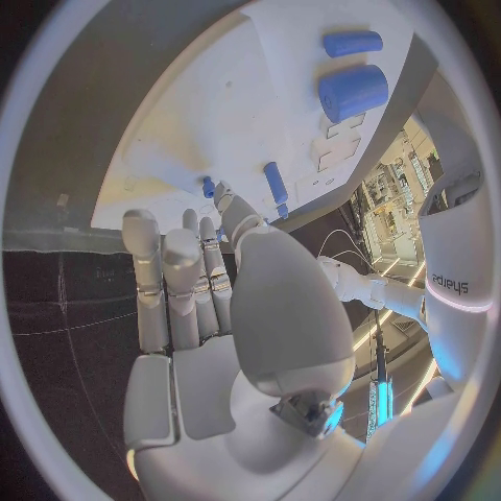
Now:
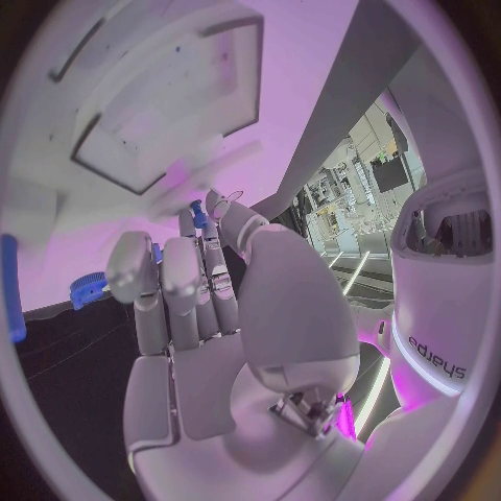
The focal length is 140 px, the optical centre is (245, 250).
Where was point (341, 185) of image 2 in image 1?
[399, 182]
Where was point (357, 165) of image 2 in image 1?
[414, 161]
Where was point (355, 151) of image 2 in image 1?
[411, 146]
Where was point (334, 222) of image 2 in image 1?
[392, 223]
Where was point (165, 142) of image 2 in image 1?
[333, 159]
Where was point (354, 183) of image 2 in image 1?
[411, 180]
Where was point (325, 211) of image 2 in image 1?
[382, 210]
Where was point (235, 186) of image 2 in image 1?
[331, 176]
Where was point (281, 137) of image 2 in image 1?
[354, 154]
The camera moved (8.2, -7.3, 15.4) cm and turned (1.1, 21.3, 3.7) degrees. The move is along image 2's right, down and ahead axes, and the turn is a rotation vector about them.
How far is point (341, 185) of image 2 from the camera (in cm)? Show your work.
In image 1: (399, 182)
Lens distortion: too large to triangulate
Estimated depth ≈ 249.8 cm
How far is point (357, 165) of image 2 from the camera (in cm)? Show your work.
In image 1: (414, 161)
Lens distortion: too large to triangulate
Estimated depth ≈ 202.2 cm
